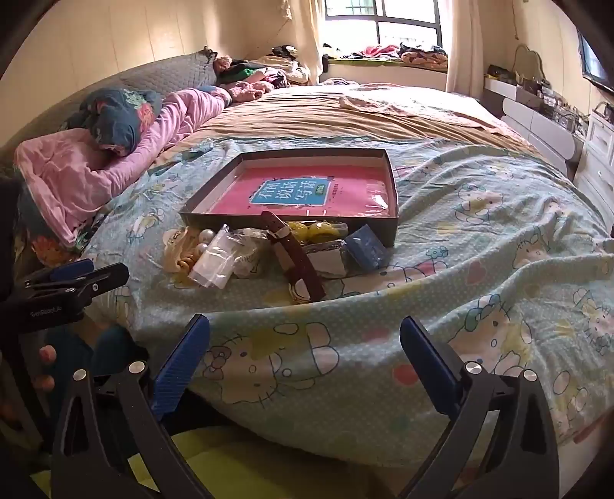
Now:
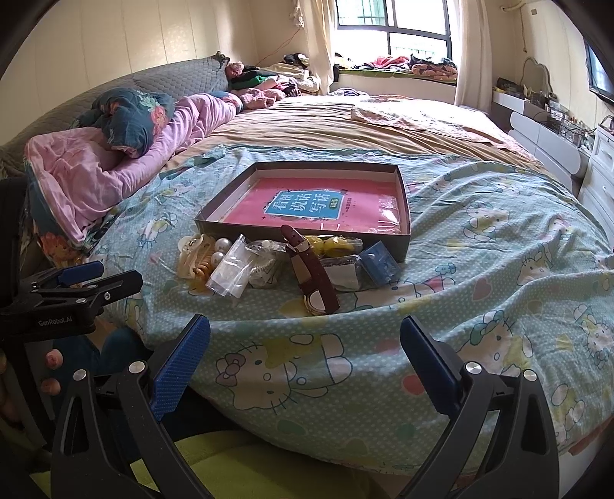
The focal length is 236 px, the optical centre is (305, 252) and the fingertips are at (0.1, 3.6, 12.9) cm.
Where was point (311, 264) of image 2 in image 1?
[293, 250]
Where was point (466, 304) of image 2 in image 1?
[460, 288]
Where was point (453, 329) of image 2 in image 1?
[446, 315]
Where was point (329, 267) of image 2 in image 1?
[313, 254]
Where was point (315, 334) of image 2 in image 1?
[300, 323]
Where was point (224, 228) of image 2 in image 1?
[210, 219]
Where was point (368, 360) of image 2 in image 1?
[356, 350]
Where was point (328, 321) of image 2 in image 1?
[312, 310]
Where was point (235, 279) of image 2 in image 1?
[218, 270]
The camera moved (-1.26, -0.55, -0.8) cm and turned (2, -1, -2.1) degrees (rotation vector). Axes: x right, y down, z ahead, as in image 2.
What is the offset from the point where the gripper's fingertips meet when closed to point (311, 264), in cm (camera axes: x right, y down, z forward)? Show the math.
In image 1: (293, 250)
Lens distortion: small
With the camera's turn undone = (293, 250) rotated by (-2, 1, 2.1) degrees = (297, 258)
Disparity in x = 297 - 311 = -14 px
Pixels from centre = 297 - 305 = -8 px
Depth = (focal length × move right - pixels from centre × move ahead) / disparity = (236 × (-1.26) - (-8) × (-0.8)) / (-14) = (-297.36 - 6.4) / (-14) = -303.76 / (-14) = 21.7 cm
Right of the camera = (x - centre x) × depth / focal length = (311 - 305) × 21.7 / 236 = 0.6 cm
Down from the camera = (y - centre y) × depth / focal length = (264 - 252) × 21.7 / 236 = 1.1 cm
Offset = (right, down, depth) - fingertips = (0.6, 1.1, 21.7) - (0.1, 3.6, 12.9) = (0.5, -2.5, 8.8) cm
Is that point where the fingertips would close? no
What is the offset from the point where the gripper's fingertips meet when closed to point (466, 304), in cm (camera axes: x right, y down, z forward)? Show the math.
In image 1: (460, 288)
Lens distortion: too large to triangulate
Depth by eye ≈ 20.3 cm
Right of the camera ≈ 17.1 cm
Down from the camera ≈ 5.5 cm
Offset = (right, down, depth) - fingertips = (17.1, 5.5, 20.3) - (0.1, 3.6, 12.9) = (17.0, 1.9, 7.4) cm
Is that point where the fingertips would close? no
